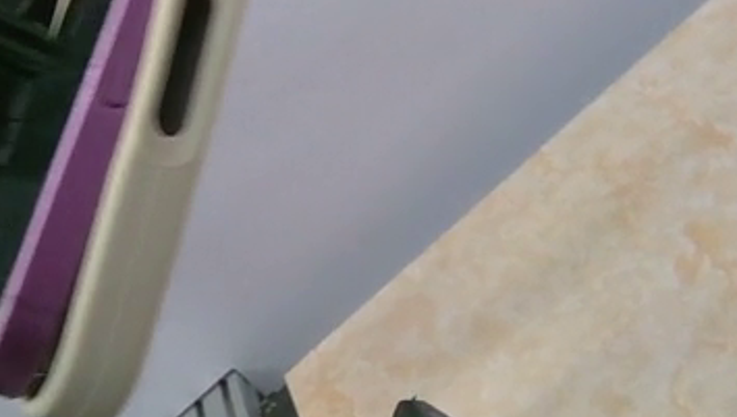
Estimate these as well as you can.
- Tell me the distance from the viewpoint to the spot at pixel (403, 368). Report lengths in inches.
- ~24.6 inches
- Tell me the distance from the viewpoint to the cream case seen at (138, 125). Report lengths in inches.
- ~4.1 inches
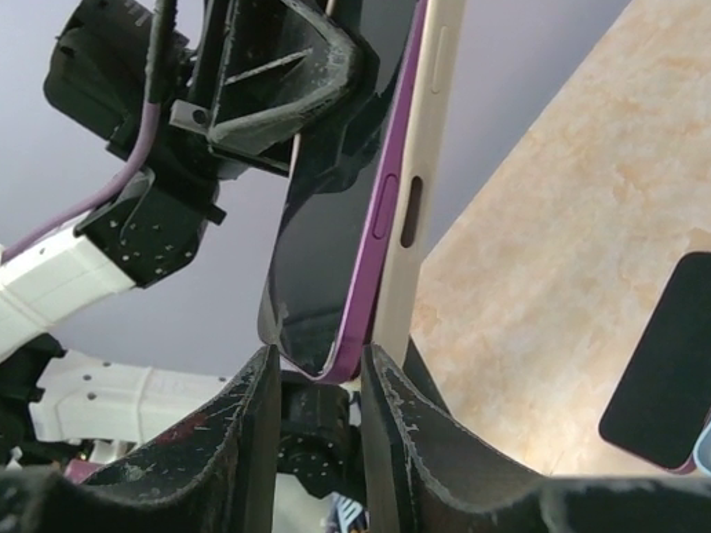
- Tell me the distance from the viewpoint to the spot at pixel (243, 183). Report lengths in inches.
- ~29.1 inches
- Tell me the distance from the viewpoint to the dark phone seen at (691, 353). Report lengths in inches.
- ~15.1 inches
